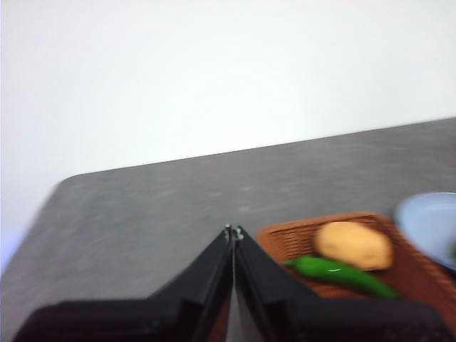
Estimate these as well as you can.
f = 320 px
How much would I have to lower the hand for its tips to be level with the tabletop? 27.5 centimeters.
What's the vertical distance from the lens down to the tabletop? 36.3 centimeters.
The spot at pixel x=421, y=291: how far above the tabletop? 3.9 centimeters.
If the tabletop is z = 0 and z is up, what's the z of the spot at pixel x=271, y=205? 0.0 centimeters.
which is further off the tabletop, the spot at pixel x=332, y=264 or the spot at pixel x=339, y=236 The spot at pixel x=339, y=236.
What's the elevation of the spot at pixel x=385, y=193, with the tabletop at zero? 0.0 centimeters.
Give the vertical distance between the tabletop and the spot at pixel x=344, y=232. 7.4 centimeters.
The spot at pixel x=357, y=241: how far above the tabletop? 6.9 centimeters.
